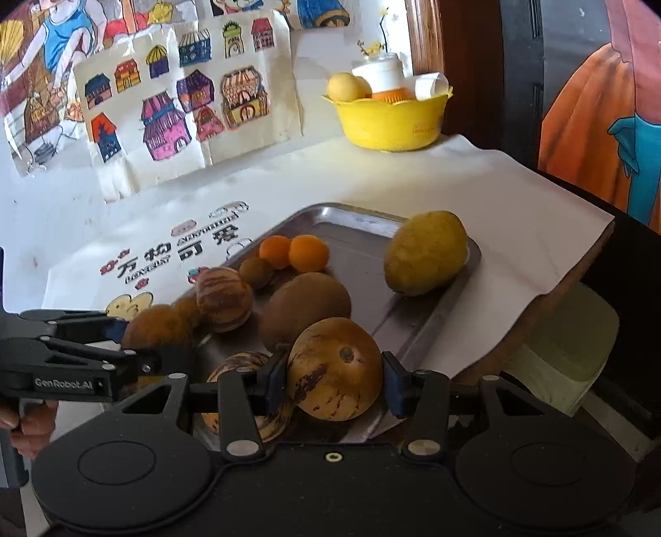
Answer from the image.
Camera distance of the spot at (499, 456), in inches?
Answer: About 2.0 in from the camera.
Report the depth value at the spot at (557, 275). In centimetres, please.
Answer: Roughly 21.1 cm from the viewpoint.
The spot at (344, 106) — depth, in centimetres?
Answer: The depth is 40.8 cm.
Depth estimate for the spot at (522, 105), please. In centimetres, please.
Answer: Depth: 50.3 cm.
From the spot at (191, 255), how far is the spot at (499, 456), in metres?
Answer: I get 0.338 m.
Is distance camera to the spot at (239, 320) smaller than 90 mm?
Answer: No
